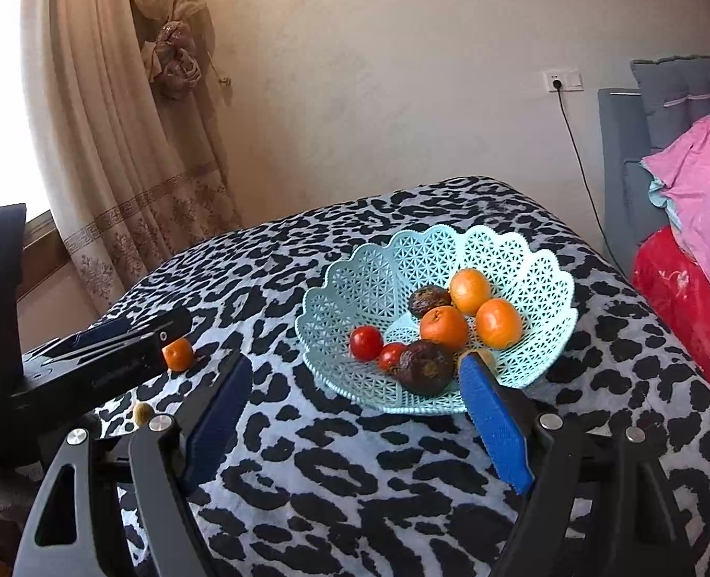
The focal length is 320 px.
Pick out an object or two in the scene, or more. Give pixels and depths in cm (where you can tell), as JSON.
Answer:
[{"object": "orange", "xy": [178, 354], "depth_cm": 30.7}, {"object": "light blue lattice basket", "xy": [356, 291], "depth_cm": 30.9}, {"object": "red cushion", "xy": [670, 297]}, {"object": "small tan fruit", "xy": [142, 410], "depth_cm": 24.8}]

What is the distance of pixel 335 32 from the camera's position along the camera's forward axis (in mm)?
958

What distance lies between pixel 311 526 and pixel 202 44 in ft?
5.356

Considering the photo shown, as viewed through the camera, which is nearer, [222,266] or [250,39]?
[222,266]

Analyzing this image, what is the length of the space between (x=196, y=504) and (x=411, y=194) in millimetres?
561

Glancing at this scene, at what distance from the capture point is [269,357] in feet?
1.002

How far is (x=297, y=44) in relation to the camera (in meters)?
1.001

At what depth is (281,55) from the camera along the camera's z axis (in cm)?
103.2

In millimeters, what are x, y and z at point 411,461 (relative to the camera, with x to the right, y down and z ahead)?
(37, 112, 183)

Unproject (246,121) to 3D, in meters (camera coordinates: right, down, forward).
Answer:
(-0.473, -0.724, 1.209)

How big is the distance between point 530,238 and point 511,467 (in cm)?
34.7

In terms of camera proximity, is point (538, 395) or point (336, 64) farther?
point (336, 64)

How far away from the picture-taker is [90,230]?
65.7cm

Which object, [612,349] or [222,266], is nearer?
[612,349]

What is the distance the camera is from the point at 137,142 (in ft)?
2.844

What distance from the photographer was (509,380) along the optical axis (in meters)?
0.193

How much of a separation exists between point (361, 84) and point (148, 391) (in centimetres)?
121.6

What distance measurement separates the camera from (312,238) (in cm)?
52.3
